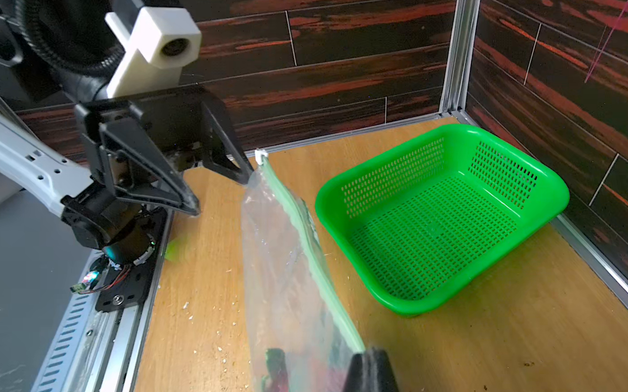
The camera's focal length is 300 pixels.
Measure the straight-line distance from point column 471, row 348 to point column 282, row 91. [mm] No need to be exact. 656 millimetres
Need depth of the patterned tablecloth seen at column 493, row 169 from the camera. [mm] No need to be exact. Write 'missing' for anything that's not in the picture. missing
